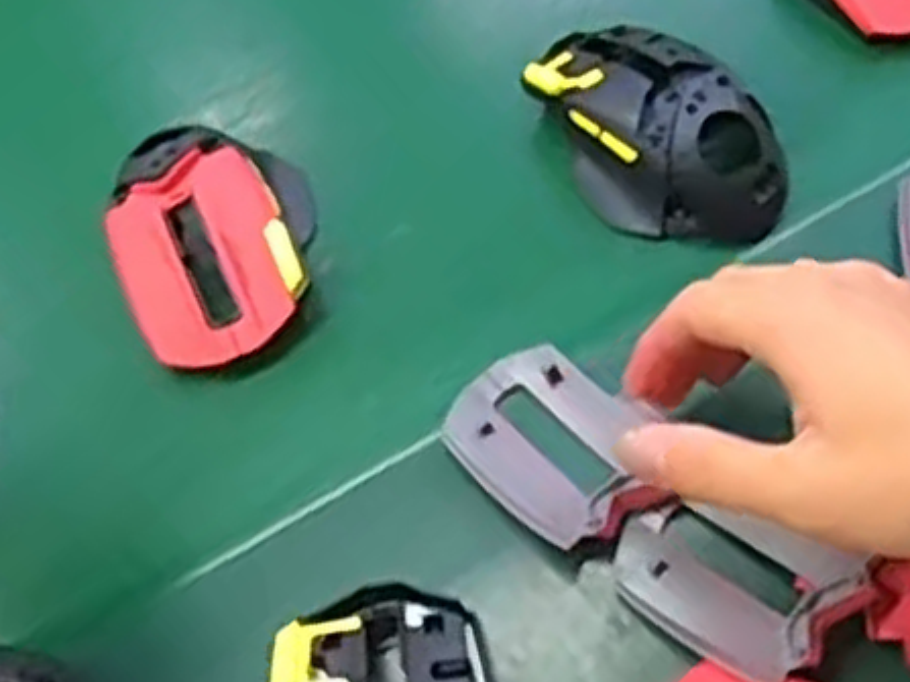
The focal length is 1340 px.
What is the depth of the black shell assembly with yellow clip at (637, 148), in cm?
52.3
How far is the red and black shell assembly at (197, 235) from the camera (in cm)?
50.6
